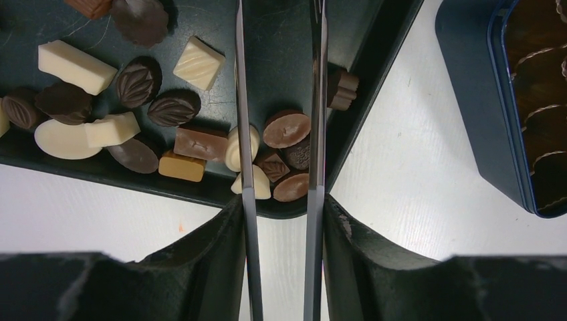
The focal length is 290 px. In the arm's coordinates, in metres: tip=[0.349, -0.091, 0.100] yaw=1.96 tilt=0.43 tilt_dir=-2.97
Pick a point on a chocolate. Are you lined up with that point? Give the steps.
Chocolate: pixel (138, 81)
Spot straight below the gripper: (275, 143)
Error right in the picture ≈ -0.086 m
Error up in the picture ≈ 0.047 m
Picture right, in the arm's axes = (cos(yaw), sin(yaw)) = (cos(1.96), sin(1.96)) = (-0.379, 0.925)
Picture up, in the arm's axes = (-sin(yaw), cos(yaw)) = (-0.925, -0.379)
Move = error right * picture right + error up * picture up = -0.086 * (-0.379, 0.925) + 0.047 * (-0.925, -0.379) = (-0.011, -0.097) m
New position = tip + move = (0.349, -0.091) + (-0.011, -0.097) = (0.338, -0.188) m
Distance to move = sqrt((-0.011)^2 + (-0.097)^2) = 0.098 m
Lined up (within 0.02 m)? 0.098 >= 0.02, so no
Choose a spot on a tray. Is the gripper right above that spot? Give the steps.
Tray: pixel (369, 23)
Spot straight below the gripper: (275, 143)
Error right in the picture ≈ 0.067 m
Error up in the picture ≈ 0.079 m
Picture right, in the arm's axes = (cos(yaw), sin(yaw)) = (cos(1.96), sin(1.96)) = (-0.379, 0.925)
Picture up, in the arm's axes = (-sin(yaw), cos(yaw)) = (-0.925, -0.379)
Move = error right * picture right + error up * picture up = 0.067 * (-0.379, 0.925) + 0.079 * (-0.925, -0.379) = (-0.098, 0.032) m
New position = tip + move = (0.349, -0.091) + (-0.098, 0.032) = (0.251, -0.059) m
Distance to move = sqrt((-0.098)^2 + 0.032^2) = 0.103 m
Lined up (within 0.02 m)? 0.103 >= 0.02, so no
